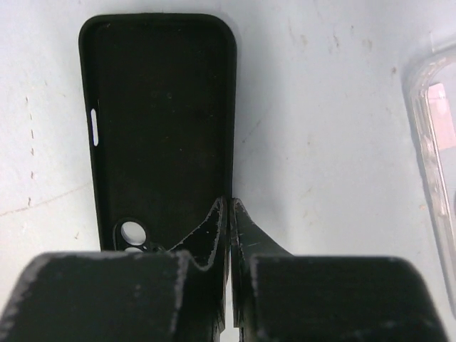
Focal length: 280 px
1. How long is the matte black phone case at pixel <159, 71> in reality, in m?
~0.125 m
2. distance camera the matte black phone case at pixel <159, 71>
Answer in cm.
~13.9 cm
